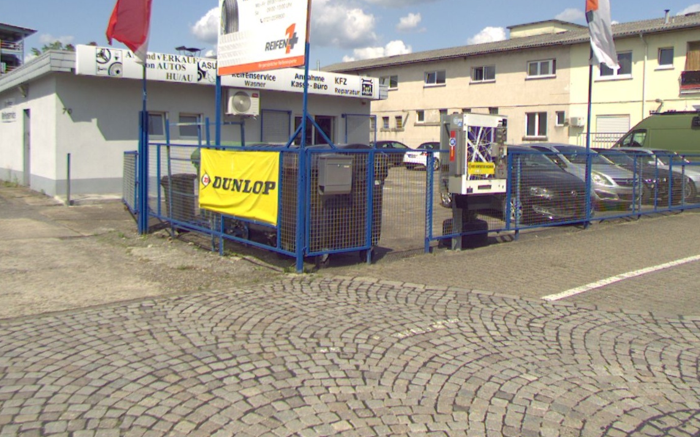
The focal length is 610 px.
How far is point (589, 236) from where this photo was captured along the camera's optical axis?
9.37 metres

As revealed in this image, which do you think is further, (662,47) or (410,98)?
(410,98)

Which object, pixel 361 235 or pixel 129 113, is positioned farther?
pixel 129 113

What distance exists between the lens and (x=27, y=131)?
618 inches

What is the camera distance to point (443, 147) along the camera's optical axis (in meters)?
7.97

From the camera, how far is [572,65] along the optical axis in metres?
34.5

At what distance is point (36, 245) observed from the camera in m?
8.43

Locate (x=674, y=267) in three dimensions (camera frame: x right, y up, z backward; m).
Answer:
(3.87, -0.55, -7.41)

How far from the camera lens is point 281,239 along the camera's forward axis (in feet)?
22.6

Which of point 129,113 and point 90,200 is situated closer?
point 90,200

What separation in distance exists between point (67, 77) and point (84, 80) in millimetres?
382

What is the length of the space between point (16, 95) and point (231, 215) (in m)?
11.7

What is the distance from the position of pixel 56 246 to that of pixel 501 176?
6166 millimetres

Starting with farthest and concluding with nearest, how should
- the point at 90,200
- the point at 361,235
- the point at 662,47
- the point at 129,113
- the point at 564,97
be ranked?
the point at 564,97
the point at 662,47
the point at 129,113
the point at 90,200
the point at 361,235

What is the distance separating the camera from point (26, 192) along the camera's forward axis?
1457 cm

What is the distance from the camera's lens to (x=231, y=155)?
769 cm

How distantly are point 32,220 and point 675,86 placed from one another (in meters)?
29.6

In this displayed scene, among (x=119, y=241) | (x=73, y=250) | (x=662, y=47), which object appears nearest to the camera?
(x=73, y=250)

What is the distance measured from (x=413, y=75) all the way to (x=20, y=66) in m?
32.1

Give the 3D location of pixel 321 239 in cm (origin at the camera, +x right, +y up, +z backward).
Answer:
(-31, -22, -679)

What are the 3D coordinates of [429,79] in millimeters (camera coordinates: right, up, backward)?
(5671, 9608, -42903)

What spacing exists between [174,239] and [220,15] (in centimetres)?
342

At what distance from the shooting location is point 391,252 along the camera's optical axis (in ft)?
27.3
